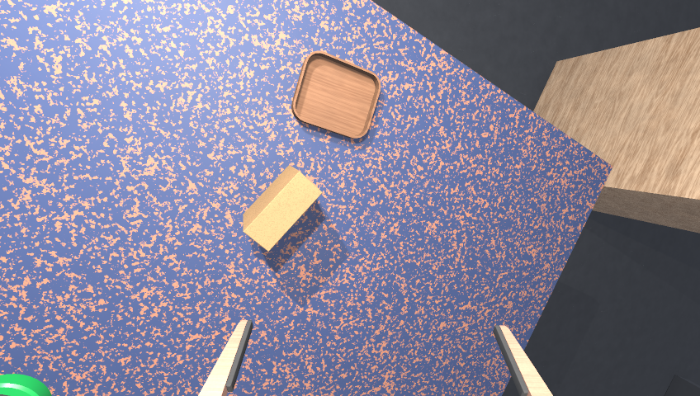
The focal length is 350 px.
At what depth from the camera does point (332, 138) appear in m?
0.495

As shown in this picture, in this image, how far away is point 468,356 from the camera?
640mm

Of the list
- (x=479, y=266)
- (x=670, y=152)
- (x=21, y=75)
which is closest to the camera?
(x=21, y=75)

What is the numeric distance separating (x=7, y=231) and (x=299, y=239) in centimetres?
34.1

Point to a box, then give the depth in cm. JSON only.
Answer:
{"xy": [279, 207], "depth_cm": 39.6}

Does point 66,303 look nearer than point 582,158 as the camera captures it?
Yes

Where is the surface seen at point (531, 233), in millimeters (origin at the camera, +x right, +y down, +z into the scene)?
(333, 64, 634)

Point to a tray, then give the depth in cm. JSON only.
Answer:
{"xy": [335, 95], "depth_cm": 48.3}

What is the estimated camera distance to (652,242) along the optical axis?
2.018m

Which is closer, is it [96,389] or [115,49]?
[115,49]

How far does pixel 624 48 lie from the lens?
131.4cm

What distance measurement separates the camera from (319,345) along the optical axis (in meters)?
0.545

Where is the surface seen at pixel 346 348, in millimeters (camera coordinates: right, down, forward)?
(-6, 245, 560)

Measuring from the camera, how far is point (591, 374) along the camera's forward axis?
2.058 metres

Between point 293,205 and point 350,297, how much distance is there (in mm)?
220

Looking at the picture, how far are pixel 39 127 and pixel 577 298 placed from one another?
2.306 metres

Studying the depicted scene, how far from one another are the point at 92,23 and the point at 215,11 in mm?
134

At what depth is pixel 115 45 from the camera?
40.2 centimetres

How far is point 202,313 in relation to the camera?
1.584 ft
